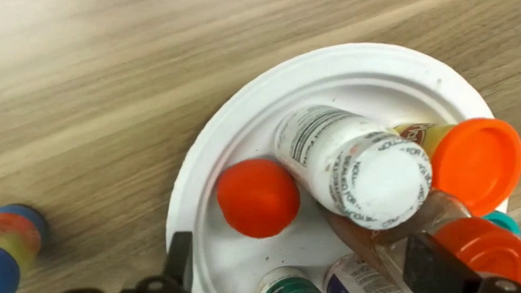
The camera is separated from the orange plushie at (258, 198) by 20 cm.
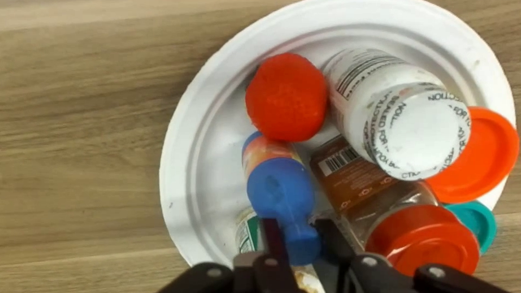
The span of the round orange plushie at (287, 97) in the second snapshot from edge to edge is 4 cm.
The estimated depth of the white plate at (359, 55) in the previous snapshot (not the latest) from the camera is 21 cm.
